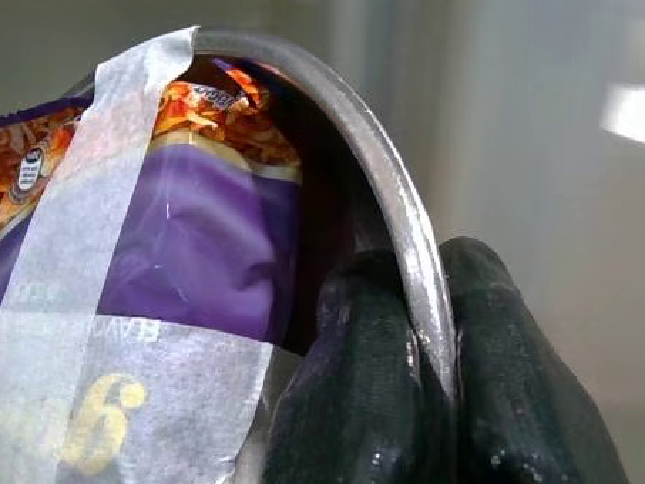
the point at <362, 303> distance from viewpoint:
2.9 in
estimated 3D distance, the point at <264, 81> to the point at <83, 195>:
1.7 in
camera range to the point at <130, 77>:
5.2 in
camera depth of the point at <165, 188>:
4.3 in
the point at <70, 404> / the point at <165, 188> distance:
1.6 in
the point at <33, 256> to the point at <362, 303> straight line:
3.0 in
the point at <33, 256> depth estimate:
4.7 in
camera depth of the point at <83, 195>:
4.7 in
